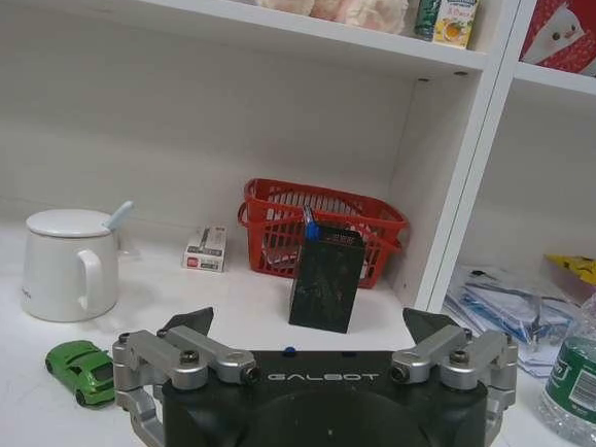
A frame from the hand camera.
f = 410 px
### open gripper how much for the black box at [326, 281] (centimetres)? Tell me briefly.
The width of the black box at [326, 281] is 6.8 cm.

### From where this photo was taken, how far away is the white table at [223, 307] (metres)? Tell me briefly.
From where the picture was taken, the white table at [223, 307] is about 0.477 m away.

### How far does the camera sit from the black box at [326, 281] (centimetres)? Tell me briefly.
The distance from the camera to the black box at [326, 281] is 45.1 cm.

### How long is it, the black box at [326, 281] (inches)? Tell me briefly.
Measured along its longest side, the black box at [326, 281] is about 4.9 in.

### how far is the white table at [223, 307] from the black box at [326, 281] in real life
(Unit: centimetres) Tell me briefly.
From the black box at [326, 281] to the white table at [223, 307] it is 12.7 cm.

